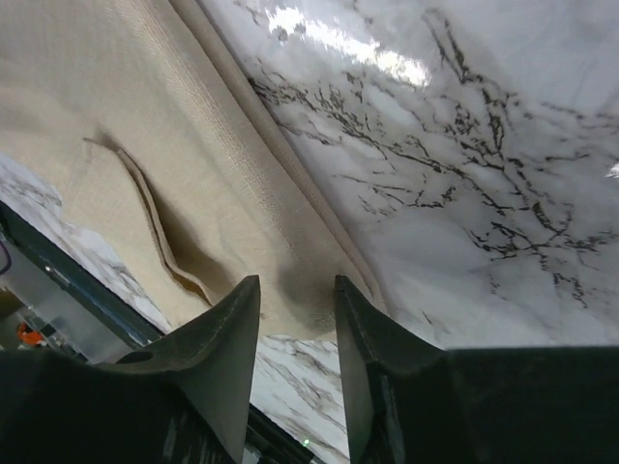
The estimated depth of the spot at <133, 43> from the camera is 14 centimetres.
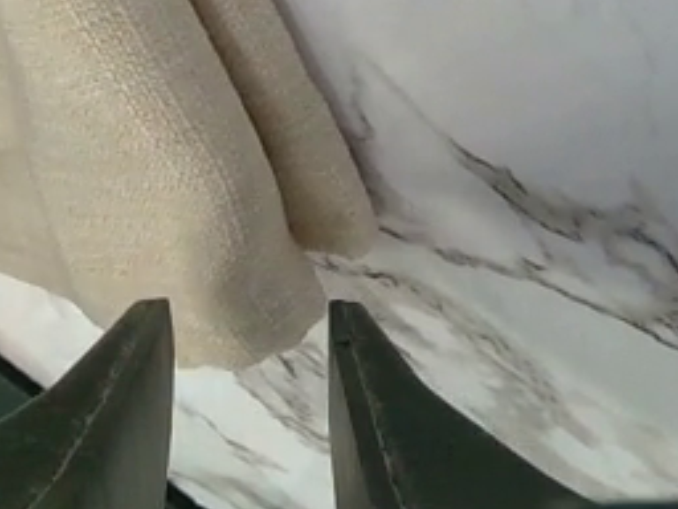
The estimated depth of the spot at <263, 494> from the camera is 29 centimetres.
